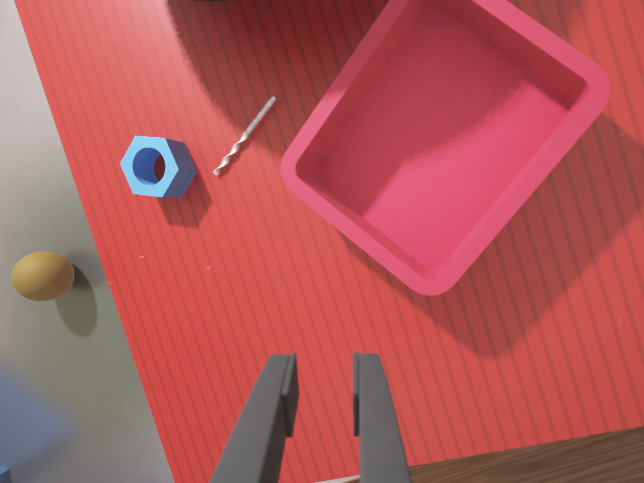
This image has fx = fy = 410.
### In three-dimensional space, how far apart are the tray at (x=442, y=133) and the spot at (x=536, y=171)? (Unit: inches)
~2.1 in

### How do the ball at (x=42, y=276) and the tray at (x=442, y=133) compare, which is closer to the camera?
the tray

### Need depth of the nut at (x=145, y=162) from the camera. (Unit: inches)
~9.7 in

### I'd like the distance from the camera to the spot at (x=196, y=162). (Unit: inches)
~9.7 in

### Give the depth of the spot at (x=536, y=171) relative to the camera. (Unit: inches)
~6.4 in

